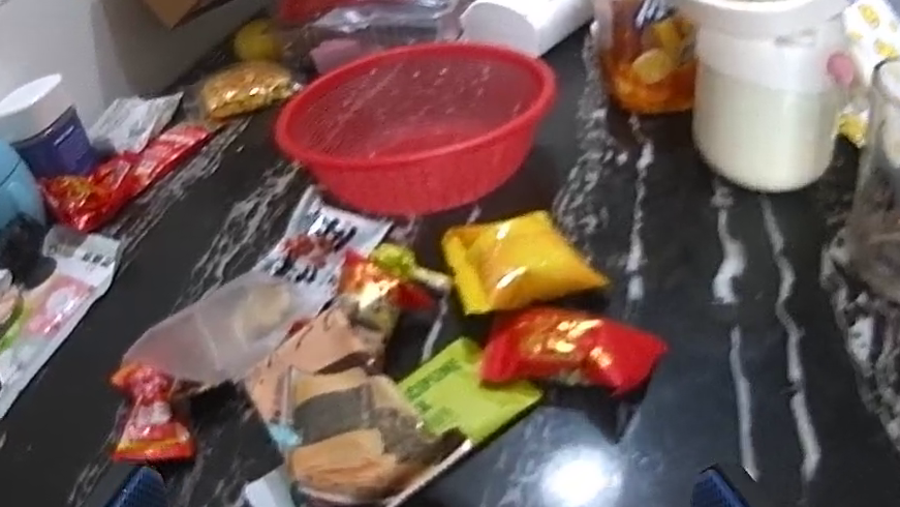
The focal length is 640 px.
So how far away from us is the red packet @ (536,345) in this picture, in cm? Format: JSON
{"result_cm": 27.6}

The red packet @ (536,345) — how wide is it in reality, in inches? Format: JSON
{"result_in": 1.3}

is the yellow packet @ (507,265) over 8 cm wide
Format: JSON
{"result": false}

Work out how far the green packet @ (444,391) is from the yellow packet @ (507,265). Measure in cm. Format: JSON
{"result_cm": 6.7}

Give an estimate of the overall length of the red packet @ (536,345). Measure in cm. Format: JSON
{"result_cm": 8.0}

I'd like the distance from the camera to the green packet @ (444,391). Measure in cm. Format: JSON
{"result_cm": 28.0}

